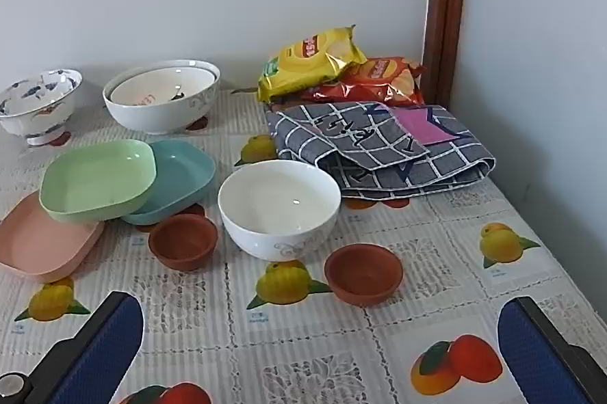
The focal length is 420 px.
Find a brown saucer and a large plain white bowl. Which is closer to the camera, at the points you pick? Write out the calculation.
Brown saucer: pixel (363, 274), depth ≈ 39.4 cm
Large plain white bowl: pixel (279, 209), depth ≈ 46.0 cm
Comparison: 39.4 < 46.0
Closer to the camera: brown saucer
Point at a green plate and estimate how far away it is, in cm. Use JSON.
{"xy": [100, 182], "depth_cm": 46.7}
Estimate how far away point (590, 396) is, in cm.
6.4
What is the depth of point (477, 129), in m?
0.779
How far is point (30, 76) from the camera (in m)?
0.641
